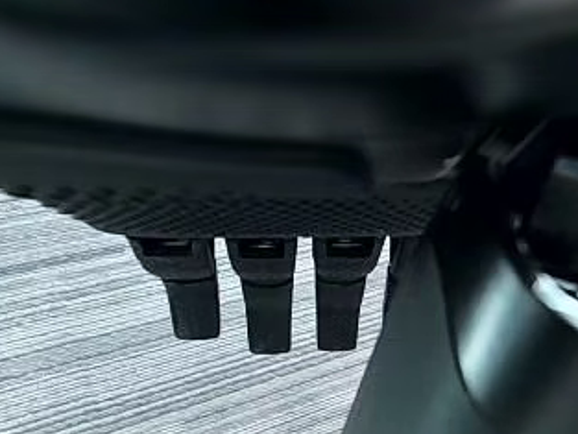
Prompt: If you measured from the camera, how much farther would the spot at pixel x=261, y=327 be than the spot at pixel x=353, y=200?
Response: ~105 mm

Prompt: whats closer to the camera the spot at pixel x=117, y=56 or the spot at pixel x=102, y=397
Response: The spot at pixel x=117, y=56

Prompt: What's the straight distance from the spot at pixel x=261, y=327 over to the spot at pixel x=482, y=283?
Response: ~125 mm

Prompt: Can you estimate how far the spot at pixel x=117, y=56 is from the spot at pixel x=516, y=228?
Response: ~45 mm

